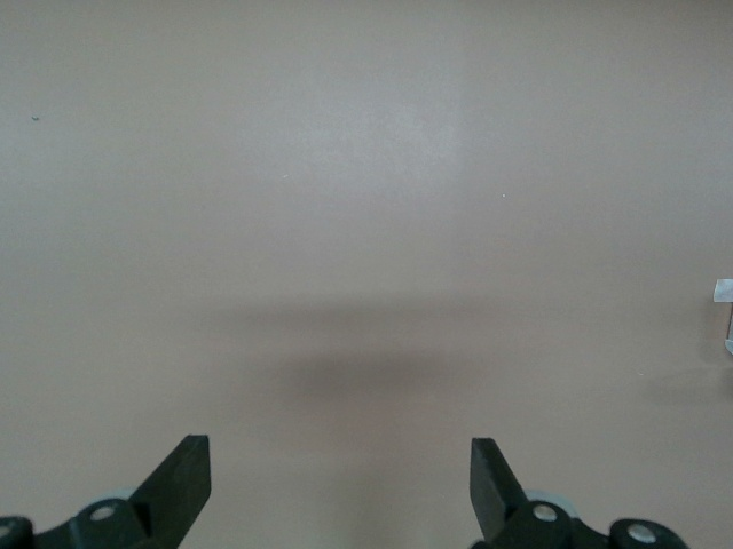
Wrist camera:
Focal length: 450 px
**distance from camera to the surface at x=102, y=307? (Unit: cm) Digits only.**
57.9

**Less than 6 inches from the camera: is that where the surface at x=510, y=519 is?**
Yes.

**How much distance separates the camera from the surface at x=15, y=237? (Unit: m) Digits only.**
0.565

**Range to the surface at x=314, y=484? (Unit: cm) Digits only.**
61.4

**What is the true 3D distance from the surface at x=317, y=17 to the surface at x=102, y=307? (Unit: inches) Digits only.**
18.0

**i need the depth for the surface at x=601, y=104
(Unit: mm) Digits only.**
541

